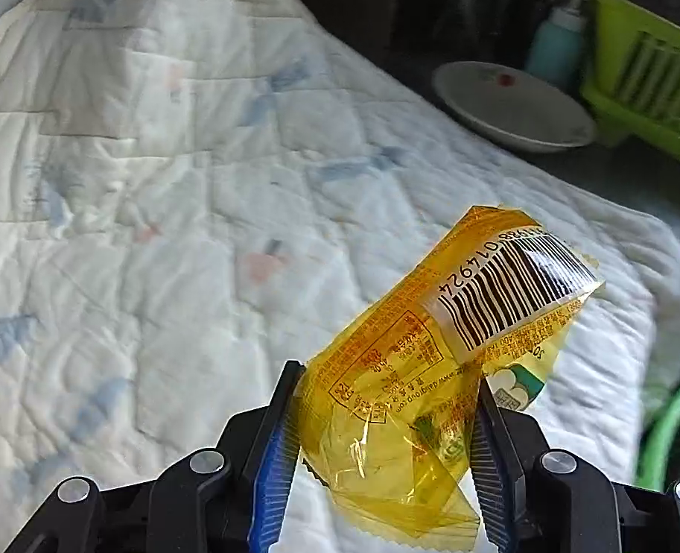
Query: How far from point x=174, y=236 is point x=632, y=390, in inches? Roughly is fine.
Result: 13 inches.
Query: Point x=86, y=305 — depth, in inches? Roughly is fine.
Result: 10 inches.
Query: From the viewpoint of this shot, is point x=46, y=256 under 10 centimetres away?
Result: Nope.
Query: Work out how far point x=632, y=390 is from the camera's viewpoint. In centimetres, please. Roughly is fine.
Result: 25 centimetres.
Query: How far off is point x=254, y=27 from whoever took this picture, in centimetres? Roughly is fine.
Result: 37 centimetres.
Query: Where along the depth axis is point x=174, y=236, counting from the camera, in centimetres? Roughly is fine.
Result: 30 centimetres.
